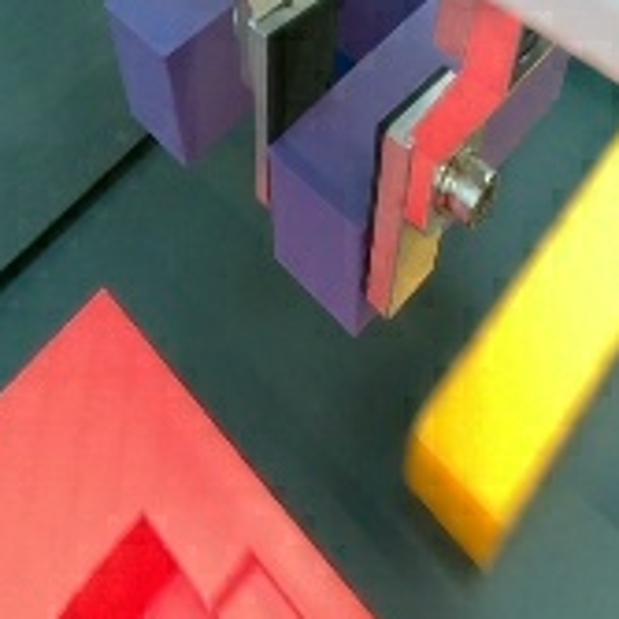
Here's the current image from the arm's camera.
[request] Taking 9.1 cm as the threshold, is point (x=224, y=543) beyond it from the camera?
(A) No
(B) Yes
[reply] B
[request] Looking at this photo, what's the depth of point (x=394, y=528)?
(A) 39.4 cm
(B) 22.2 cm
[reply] B
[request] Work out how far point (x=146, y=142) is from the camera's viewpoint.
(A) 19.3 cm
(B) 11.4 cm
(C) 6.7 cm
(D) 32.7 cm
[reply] D
